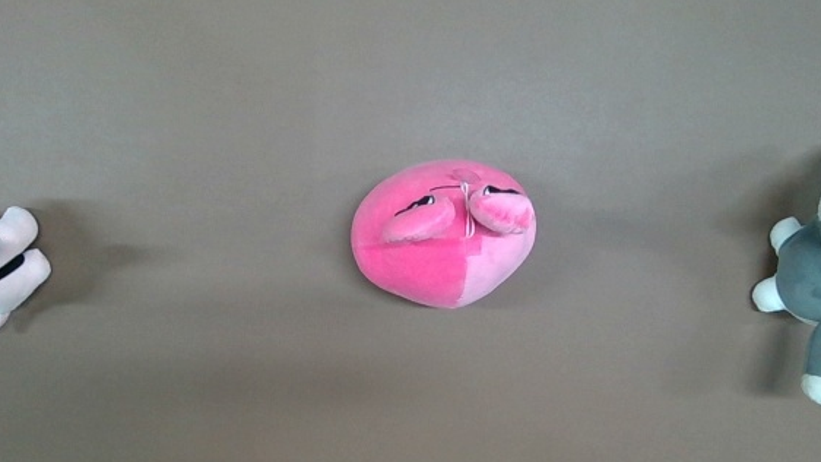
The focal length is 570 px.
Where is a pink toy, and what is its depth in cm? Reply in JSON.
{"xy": [444, 239], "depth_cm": 51.2}
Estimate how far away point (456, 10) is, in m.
0.62
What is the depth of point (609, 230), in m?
0.66
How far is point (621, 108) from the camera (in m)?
0.63
